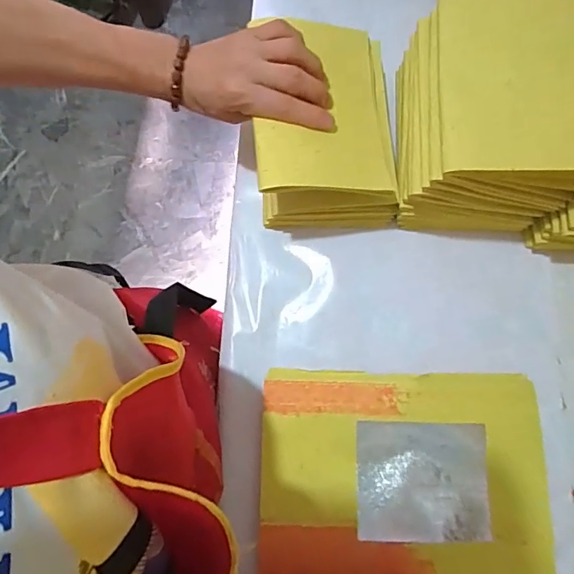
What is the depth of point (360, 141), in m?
0.360
